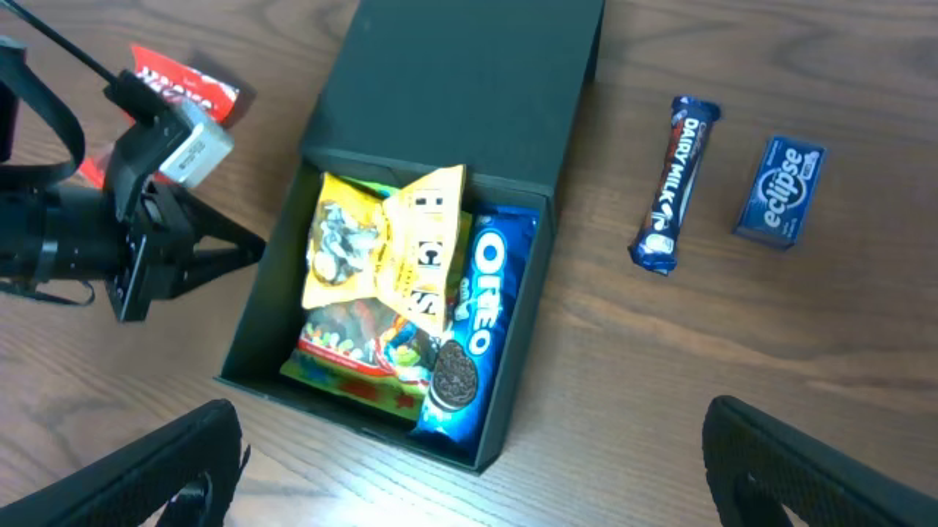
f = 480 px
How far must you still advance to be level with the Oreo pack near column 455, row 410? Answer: around 17.0 cm
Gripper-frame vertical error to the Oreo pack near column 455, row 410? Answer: 14.7 cm down
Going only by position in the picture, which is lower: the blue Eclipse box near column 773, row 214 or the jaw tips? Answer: the jaw tips
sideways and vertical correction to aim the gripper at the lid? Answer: 1.3 cm left, 3.8 cm up
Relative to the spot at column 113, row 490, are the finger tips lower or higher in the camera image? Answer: higher
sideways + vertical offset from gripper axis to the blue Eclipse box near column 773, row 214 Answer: 21.7 cm right, 3.8 cm down
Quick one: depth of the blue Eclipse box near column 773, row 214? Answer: around 33.5 cm
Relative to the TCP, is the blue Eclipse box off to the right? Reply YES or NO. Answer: YES
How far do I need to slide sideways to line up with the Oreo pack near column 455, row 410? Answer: 0.8 cm left
